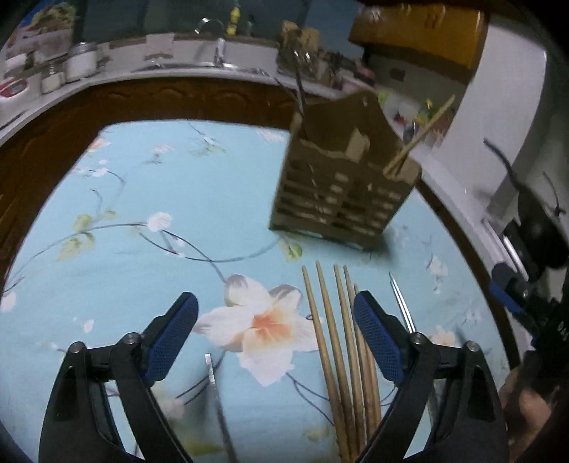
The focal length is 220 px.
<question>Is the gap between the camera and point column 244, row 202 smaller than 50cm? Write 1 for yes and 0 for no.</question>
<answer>1</answer>
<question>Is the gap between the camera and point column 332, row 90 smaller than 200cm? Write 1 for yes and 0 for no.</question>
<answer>1</answer>
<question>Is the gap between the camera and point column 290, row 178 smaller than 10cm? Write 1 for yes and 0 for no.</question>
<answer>0</answer>
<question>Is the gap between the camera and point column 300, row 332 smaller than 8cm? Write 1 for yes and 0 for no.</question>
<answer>0</answer>
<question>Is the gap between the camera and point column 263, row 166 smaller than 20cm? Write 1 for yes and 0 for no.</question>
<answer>0</answer>
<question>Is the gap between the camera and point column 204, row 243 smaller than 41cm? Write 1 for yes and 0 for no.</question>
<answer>1</answer>
